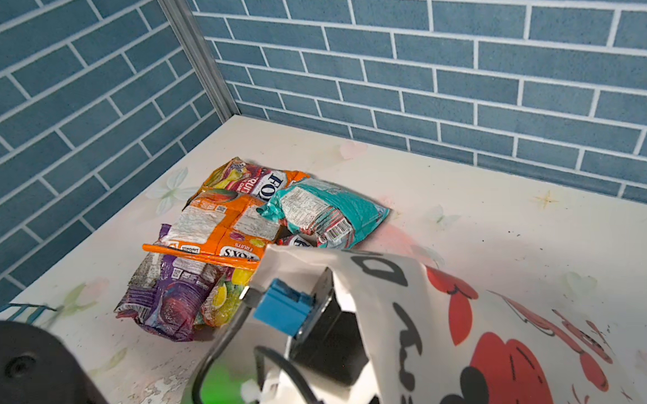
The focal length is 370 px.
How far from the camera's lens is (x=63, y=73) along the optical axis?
69.4 centimetres

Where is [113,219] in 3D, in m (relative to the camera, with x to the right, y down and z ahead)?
(-0.340, 0.035, 0.727)

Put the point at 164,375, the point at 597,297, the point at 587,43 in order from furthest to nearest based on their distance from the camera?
the point at 164,375 → the point at 587,43 → the point at 597,297

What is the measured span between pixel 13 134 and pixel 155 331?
368mm

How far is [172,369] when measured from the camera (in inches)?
18.79

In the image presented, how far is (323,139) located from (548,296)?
18.45 inches

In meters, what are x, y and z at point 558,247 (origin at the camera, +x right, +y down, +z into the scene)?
(0.296, 0.052, 0.422)

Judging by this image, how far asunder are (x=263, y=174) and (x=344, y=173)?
0.416 feet

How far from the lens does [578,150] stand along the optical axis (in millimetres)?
463

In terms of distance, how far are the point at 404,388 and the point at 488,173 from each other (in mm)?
525

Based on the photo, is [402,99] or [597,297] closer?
[597,297]

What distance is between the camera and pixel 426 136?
2.037ft

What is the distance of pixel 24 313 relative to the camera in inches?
24.06

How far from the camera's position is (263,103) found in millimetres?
831

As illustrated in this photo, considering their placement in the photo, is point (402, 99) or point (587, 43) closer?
point (587, 43)

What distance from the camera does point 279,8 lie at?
65.8 cm

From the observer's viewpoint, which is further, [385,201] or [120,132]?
[120,132]

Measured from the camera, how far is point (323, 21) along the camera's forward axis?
619mm

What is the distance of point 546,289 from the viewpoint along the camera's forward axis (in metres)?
0.389

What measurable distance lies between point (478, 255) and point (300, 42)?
44.0cm

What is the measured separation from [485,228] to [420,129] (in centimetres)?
21.1

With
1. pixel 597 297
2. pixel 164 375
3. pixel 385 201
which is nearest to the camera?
pixel 597 297

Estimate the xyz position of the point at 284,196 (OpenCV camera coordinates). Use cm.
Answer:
(-4.4, -0.3, 50.8)
